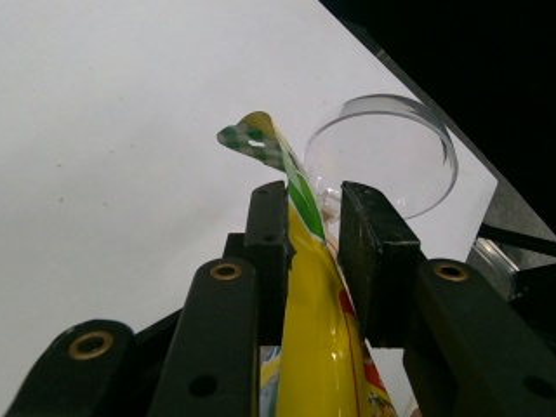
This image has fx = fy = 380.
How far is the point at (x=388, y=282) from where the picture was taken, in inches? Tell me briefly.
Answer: Measured from the camera, the point at (x=388, y=282) is 3.2 inches away.
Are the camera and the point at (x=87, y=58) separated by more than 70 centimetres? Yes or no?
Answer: no
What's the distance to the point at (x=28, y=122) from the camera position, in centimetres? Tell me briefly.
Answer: In this image, the depth of the point at (x=28, y=122) is roughly 27.3 centimetres.
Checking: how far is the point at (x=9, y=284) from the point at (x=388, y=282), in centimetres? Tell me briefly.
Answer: The estimated distance from the point at (x=388, y=282) to the point at (x=9, y=284) is 24.9 centimetres.
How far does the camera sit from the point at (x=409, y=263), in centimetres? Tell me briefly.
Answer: Looking through the camera, the point at (x=409, y=263) is about 8.0 centimetres away.
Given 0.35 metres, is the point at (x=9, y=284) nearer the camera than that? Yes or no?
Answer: yes
